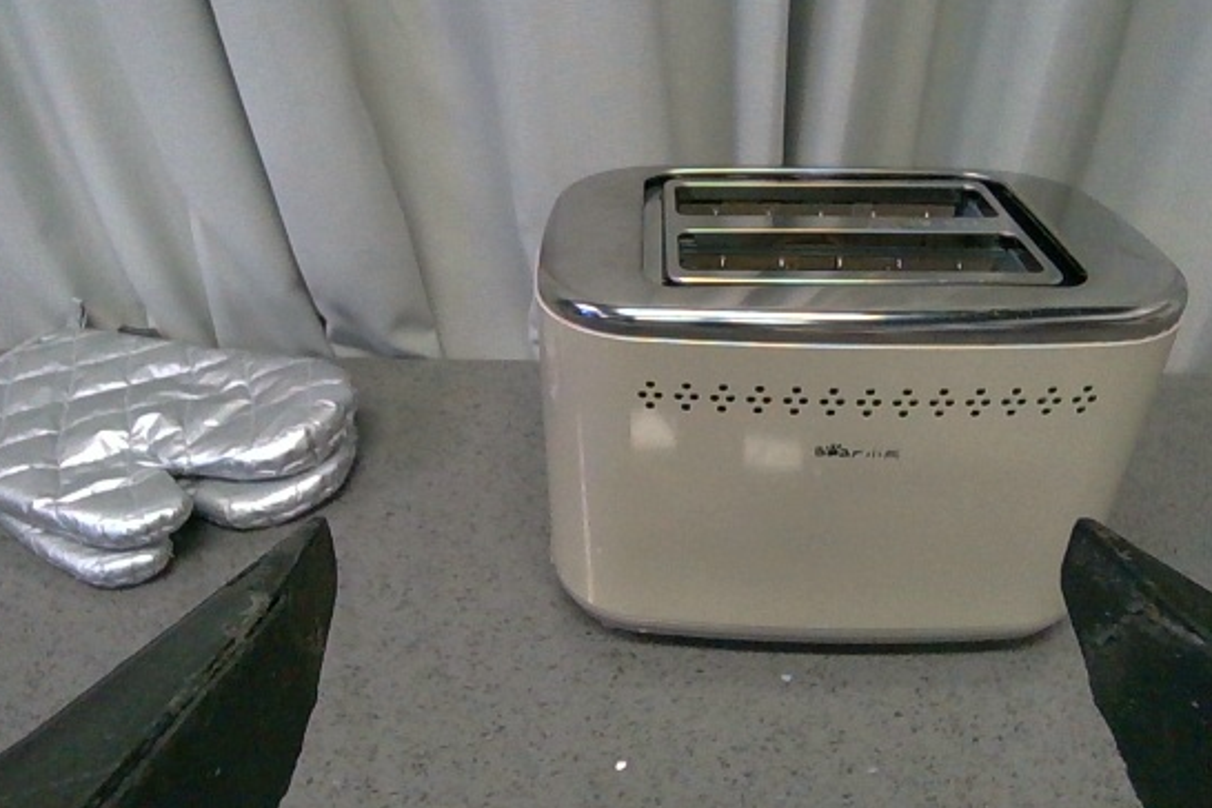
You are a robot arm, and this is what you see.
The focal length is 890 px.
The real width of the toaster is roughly 236 millimeters.
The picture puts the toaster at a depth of 327 millimeters.
